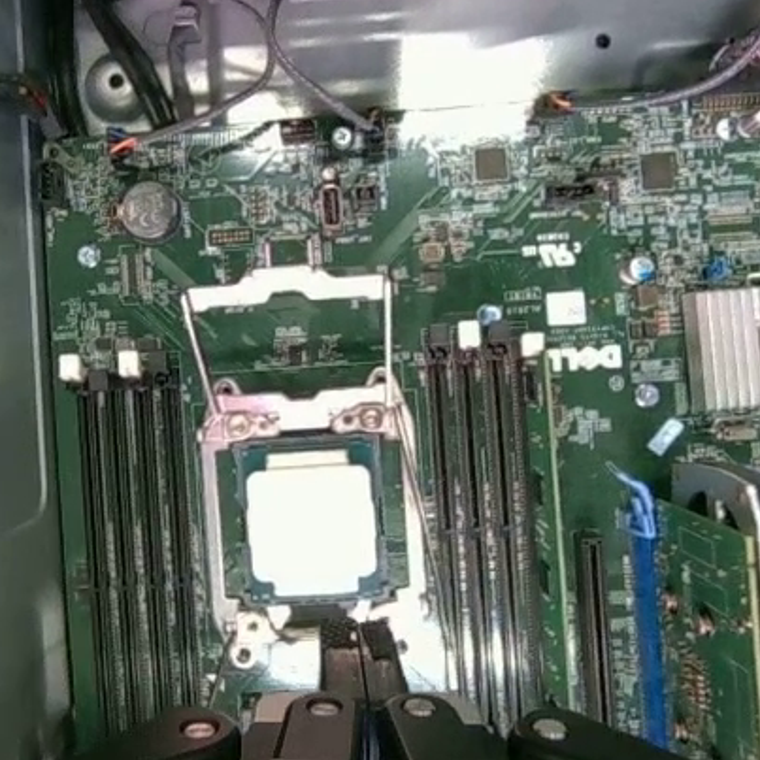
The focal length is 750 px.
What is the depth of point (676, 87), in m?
0.275
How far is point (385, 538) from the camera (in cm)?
26.2
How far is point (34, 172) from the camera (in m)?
0.266
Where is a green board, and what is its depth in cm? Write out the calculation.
Position in the image: (510, 217)
Edges: (462, 109), (502, 725)
Apparent span = √((502 − 462)² + (725 − 109)²) = 617 px
True span ≈ 21.7 cm
Depth = focal length × true span / apparent span = 750 × 21.7 / 617 = 26.4 cm
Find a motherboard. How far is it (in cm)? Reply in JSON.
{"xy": [530, 391], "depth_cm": 25.1}
